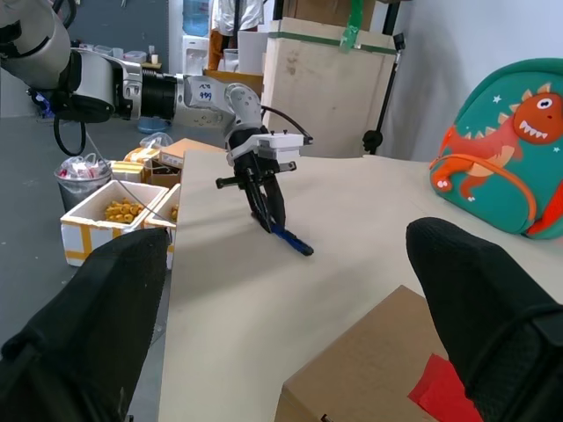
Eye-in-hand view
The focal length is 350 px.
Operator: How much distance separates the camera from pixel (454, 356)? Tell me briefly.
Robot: Somewhere near 0.078 metres.
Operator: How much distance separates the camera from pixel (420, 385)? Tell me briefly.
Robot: Somewhere near 0.202 metres.
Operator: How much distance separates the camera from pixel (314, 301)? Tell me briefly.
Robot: Somewhere near 0.352 metres.
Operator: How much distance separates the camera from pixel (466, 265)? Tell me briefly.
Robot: Somewhere near 0.072 metres.
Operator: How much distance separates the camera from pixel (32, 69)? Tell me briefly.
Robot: Somewhere near 0.295 metres.
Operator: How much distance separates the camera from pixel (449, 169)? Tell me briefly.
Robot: Somewhere near 0.607 metres.
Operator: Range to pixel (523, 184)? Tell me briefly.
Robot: 0.515 metres.
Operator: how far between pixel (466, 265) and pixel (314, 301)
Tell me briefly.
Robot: Around 0.292 metres.
